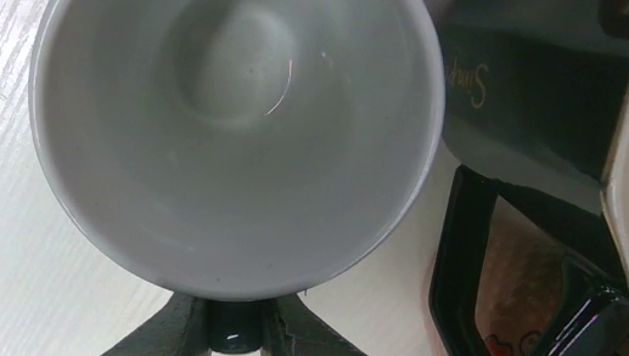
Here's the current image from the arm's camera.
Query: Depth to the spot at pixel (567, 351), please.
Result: 11.0 cm
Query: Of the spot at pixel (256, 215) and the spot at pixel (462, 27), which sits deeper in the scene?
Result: the spot at pixel (462, 27)
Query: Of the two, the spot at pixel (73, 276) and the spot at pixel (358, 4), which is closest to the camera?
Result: the spot at pixel (358, 4)
